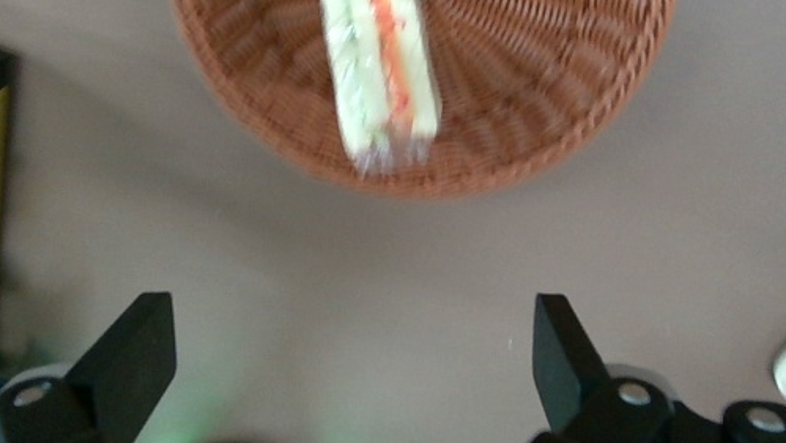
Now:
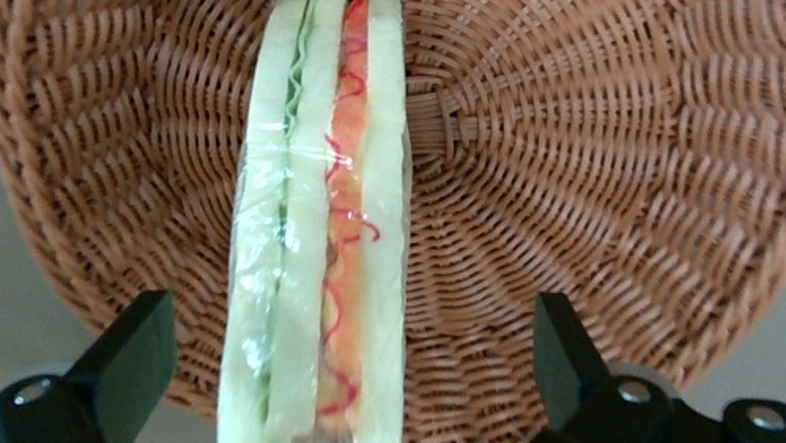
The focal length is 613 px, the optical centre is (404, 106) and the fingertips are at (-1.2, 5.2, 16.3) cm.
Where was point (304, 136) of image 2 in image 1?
out of view
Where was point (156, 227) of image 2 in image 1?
[283, 77]
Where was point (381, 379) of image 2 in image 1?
[419, 92]
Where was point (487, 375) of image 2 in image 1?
[509, 127]
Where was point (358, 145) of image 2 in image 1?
out of view
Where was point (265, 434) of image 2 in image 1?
[367, 127]
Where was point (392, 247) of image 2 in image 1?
[412, 28]
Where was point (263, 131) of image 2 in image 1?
out of view
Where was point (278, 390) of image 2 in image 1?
[368, 105]
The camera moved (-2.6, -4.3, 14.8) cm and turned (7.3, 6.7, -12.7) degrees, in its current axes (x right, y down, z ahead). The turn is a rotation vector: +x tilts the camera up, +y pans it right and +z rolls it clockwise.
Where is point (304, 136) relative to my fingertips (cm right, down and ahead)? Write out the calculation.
Match in image 1: out of view, so can't triangulate
Estimated depth ≈ 18.6 cm
Right of the camera = (x - centre x) * depth / focal length = (304 - 404) * 18.6 / 613 = -3.0 cm
Down from the camera = (y - centre y) * depth / focal length = (136 - 106) * 18.6 / 613 = 0.9 cm
From the fingertips = (right, down, depth) - fingertips = (-3.0, 0.9, 18.6) - (-1.2, 5.2, 16.3) = (-1.8, -4.3, 2.3) cm
Between the fingers? no
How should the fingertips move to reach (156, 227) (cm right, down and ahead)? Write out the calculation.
Match in image 1: (283, 77)
Lens distortion: small
Without the rotation = (283, 77) rotated by (-7.3, -6.7, 12.7) degrees = (208, 120)
Disparity in y = 120 - 227 = -107 px
Pixels from centre = 120 - 106 = 14 px
Depth = (focal length * move down - pixels from centre * move ahead) / disparity = (613 * (-4.3) - 14 * 14.8) / (-107) = (-2635.9 - 207.2) / (-107) = -2843.1 / (-107) = 26.6 cm
Right of the camera = (x - centre x) * depth / focal length = (156 - 404) * 26.6 / 613 = -10.8 cm
Down from the camera = (y - centre y) * depth / focal length = (227 - 106) * 26.6 / 613 = 5.3 cm
From the fingertips = (right, down, depth) - fingertips = (-10.8, 5.3, 26.6) - (-1.2, 5.2, 16.3) = (-9.6, 0.1, 10.3) cm
Between the fingers? no
